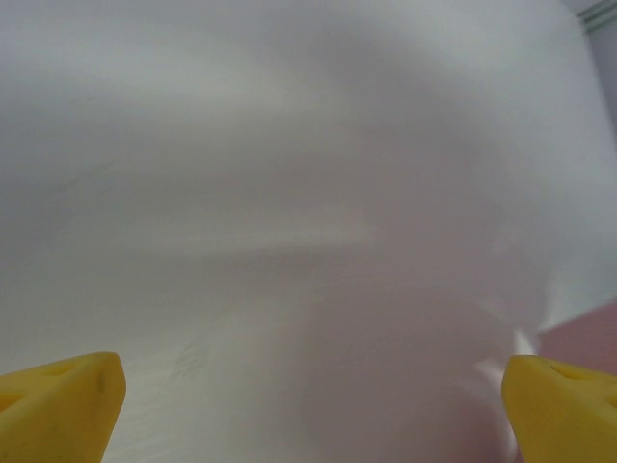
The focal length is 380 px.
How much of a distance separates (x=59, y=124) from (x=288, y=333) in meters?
0.12

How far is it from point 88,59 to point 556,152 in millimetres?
461

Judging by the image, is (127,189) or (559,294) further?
(559,294)

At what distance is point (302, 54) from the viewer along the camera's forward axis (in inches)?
8.30

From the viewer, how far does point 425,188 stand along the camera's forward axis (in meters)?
0.26

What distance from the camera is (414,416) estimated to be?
20.6cm

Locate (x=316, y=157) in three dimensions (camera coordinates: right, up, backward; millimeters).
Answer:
(6, 39, -201)

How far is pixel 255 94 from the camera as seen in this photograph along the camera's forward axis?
0.18 metres

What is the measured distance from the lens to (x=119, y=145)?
0.14 m

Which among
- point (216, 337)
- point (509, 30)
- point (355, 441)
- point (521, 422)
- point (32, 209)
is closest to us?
point (521, 422)

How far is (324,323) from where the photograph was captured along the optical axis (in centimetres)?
18.2

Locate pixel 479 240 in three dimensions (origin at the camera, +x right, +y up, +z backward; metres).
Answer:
(0.132, -0.007, -0.284)

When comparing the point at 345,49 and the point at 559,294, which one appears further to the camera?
the point at 559,294

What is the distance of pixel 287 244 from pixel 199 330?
0.06 m

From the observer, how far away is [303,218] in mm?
188

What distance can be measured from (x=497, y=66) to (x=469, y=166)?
0.492 feet

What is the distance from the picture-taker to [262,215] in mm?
174

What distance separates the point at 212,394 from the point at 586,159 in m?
0.55

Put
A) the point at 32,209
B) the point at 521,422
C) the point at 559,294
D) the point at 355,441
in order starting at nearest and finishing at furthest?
the point at 521,422 → the point at 32,209 → the point at 355,441 → the point at 559,294

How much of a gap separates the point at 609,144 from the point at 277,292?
631mm

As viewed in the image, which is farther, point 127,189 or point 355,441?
point 355,441

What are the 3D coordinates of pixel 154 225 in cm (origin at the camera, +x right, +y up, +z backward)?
(-5.8, 0.2, -14.4)

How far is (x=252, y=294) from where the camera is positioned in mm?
162
